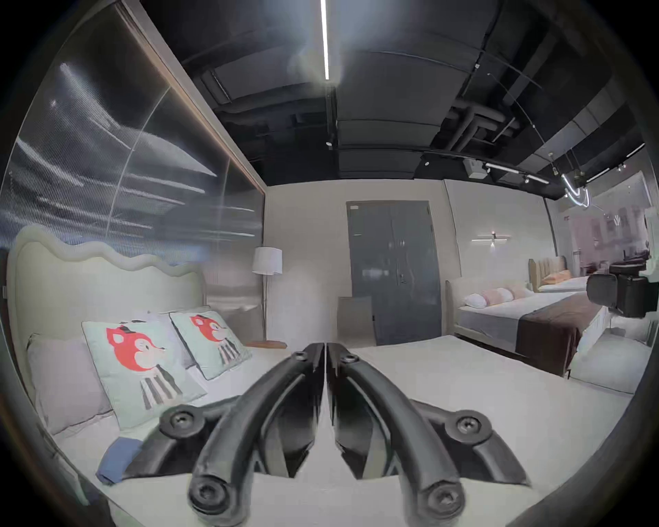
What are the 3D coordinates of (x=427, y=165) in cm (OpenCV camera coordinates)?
(185.8, -186.0, 313.3)

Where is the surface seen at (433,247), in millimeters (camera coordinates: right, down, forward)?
(1701, -250, 2918)

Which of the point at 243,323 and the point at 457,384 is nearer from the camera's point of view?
the point at 457,384

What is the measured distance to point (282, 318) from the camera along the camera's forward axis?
278.3cm

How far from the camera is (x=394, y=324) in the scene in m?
2.787

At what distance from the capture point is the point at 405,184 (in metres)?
3.086

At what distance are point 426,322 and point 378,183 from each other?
243.9cm

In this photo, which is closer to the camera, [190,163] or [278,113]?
[190,163]

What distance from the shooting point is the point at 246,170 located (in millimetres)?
2400

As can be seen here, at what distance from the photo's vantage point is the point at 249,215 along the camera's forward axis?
2581 millimetres

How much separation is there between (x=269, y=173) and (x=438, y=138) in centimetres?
337.9

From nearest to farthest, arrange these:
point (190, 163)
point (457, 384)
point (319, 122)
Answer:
point (457, 384) < point (190, 163) < point (319, 122)

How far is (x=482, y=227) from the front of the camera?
9.456ft

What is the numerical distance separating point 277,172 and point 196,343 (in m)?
3.226

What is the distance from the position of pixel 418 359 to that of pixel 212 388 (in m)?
1.040

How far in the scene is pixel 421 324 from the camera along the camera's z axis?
276.9 centimetres

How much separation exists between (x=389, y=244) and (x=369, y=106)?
1991 mm

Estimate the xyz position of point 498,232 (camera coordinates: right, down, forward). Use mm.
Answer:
(3298, -593, 2848)

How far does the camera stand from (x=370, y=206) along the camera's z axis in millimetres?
3050

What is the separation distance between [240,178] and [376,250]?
2.242 metres

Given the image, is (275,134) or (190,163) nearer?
(190,163)

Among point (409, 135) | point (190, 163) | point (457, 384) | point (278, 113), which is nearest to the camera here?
point (457, 384)

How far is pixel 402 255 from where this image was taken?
2.923 metres
